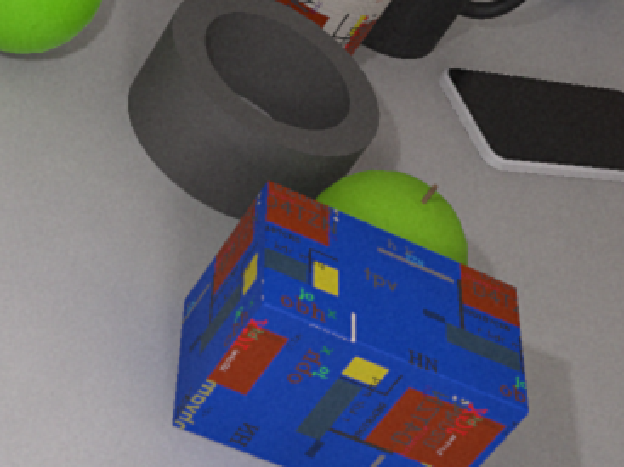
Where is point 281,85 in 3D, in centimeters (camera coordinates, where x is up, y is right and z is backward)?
(7.2, -1.5, -89.4)

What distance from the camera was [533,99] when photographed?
1030 mm

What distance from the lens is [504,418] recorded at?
2.357 ft

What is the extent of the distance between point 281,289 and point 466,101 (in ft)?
1.08

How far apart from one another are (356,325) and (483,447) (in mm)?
79

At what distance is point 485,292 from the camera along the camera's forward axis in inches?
29.72

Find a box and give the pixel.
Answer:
(349, 355)

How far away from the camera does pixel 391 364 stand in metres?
0.70

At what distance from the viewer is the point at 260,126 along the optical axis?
80.8cm

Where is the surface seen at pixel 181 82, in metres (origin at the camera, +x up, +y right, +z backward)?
(0.067, -0.058, -0.813)

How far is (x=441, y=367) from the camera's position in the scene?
2.317 feet

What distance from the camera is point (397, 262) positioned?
2.423 ft

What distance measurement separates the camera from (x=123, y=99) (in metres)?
0.85
